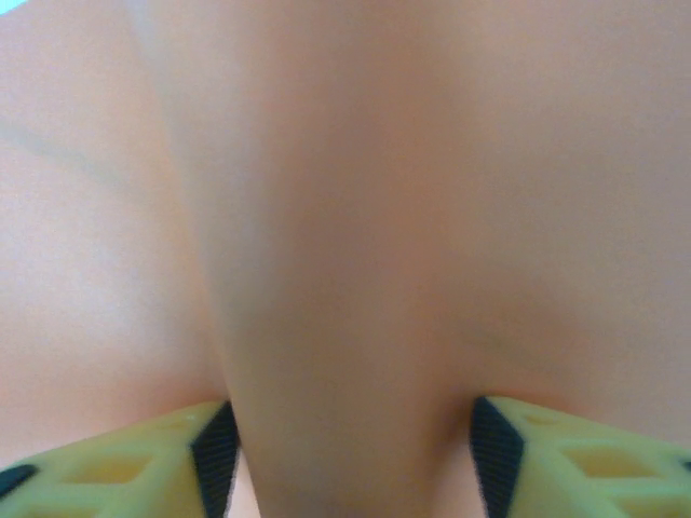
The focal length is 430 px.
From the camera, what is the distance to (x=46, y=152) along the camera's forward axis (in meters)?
0.082

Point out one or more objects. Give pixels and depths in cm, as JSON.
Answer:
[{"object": "paper", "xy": [357, 216], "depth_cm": 7.5}]

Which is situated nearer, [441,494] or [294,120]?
[294,120]

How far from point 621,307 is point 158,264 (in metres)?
0.095

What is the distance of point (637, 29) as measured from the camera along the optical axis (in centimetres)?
7.1

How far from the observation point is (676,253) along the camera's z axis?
8.2cm

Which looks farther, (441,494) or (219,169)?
(441,494)

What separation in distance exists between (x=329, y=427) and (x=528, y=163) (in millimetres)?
63

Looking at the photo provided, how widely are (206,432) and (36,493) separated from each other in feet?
0.085

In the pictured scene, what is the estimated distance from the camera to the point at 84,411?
3.89 inches

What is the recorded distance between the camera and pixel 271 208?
0.241ft

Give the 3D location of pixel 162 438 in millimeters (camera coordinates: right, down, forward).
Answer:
(-31, 30, 73)

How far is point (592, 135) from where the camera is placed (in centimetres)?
7.6

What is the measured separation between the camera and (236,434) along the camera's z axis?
0.313 feet

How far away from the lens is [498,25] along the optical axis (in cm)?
7.1

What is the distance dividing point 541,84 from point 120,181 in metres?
0.080

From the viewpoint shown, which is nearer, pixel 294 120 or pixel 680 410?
pixel 294 120

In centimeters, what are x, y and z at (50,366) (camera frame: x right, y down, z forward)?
(-6.7, 2.3, 9.6)
